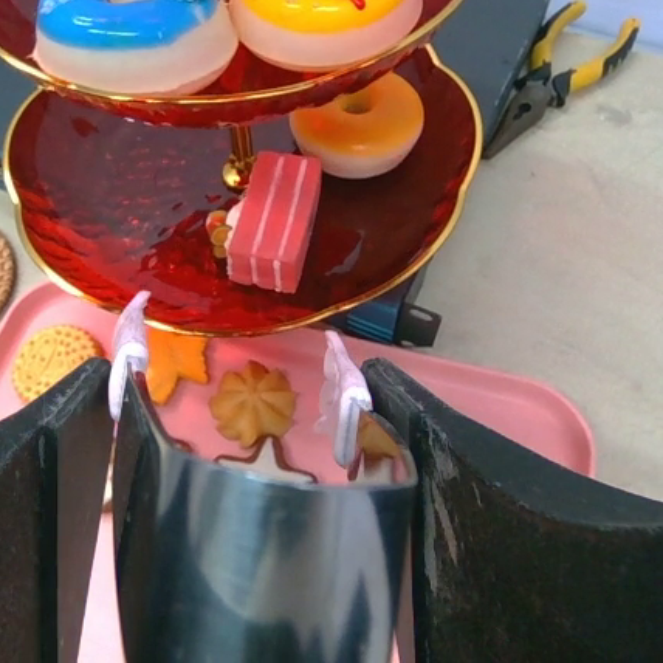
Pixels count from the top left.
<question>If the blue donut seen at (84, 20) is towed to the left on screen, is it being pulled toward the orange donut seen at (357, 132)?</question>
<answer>No.</answer>
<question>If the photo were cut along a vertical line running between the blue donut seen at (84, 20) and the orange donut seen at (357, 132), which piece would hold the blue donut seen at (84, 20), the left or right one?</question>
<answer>Left.</answer>
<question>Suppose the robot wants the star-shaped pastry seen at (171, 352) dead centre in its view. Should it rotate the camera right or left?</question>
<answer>Left.</answer>
